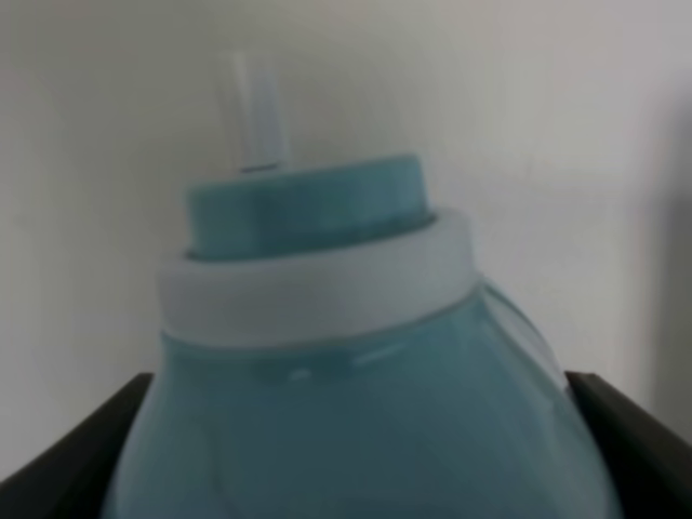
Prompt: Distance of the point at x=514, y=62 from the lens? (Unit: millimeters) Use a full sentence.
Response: In this image, the depth of the point at x=514, y=62 is roughly 206 millimeters.

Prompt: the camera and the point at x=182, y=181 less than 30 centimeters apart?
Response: Yep

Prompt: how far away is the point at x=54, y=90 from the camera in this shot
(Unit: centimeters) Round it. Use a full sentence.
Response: The point at x=54, y=90 lies at roughly 21 centimeters from the camera.

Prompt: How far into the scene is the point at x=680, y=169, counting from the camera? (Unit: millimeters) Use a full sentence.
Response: The estimated depth of the point at x=680, y=169 from the camera is 206 millimeters.

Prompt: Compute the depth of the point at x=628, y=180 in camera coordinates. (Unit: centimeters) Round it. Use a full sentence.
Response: The distance between the lens and the point at x=628, y=180 is 21 centimeters.

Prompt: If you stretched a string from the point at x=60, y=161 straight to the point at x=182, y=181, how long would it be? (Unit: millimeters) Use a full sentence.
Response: The vector from the point at x=60, y=161 to the point at x=182, y=181 has a length of 41 millimeters.

